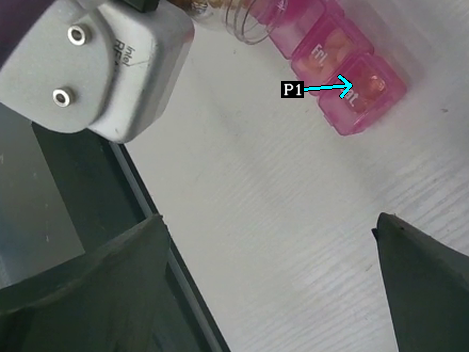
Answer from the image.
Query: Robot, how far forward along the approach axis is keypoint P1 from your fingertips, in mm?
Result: Around 91 mm
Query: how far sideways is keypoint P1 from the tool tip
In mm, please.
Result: Right: 39 mm
